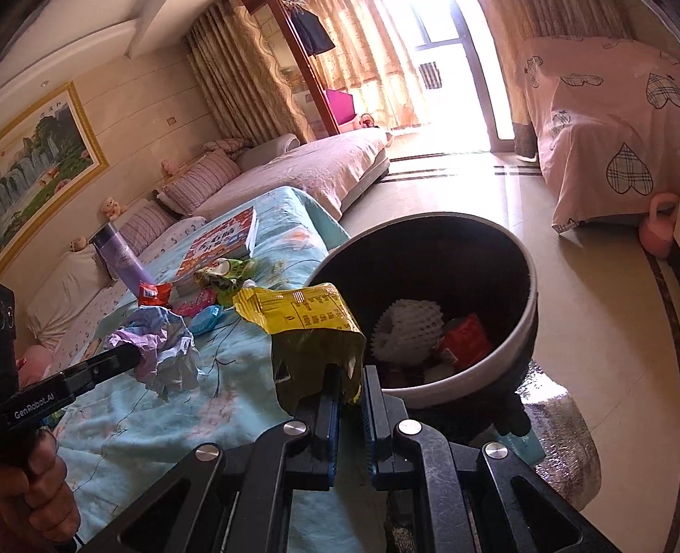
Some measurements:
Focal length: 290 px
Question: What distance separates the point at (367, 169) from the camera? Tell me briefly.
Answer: 174 cm, roughly.

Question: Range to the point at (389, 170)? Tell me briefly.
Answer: Estimated at 209 cm.

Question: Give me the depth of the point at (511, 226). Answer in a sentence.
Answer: I'd estimate 104 cm.

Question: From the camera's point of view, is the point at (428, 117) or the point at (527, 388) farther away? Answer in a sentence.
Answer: That's the point at (428, 117).

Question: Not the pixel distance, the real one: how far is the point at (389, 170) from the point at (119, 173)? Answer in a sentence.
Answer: They're about 237 cm apart.

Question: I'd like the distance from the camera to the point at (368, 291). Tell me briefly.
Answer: Estimated at 31 cm.

